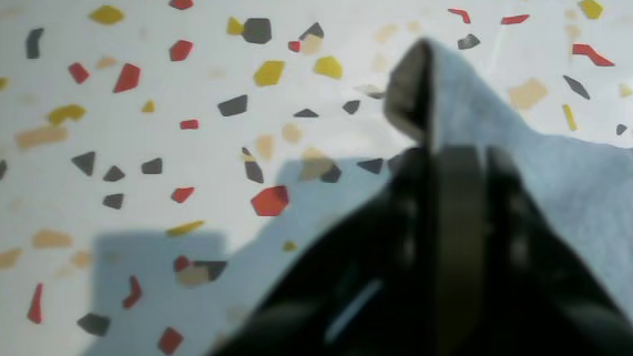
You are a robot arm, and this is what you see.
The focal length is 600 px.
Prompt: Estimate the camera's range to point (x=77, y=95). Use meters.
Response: 0.270 meters.

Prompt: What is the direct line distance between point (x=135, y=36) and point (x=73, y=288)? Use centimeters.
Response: 10.9 centimeters.

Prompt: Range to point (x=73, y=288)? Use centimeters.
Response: 23.5 centimeters.

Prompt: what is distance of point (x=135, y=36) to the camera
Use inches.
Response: 11.1 inches.

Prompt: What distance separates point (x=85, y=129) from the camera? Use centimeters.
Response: 26.3 centimeters.

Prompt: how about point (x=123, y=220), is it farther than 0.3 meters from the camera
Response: Nope.

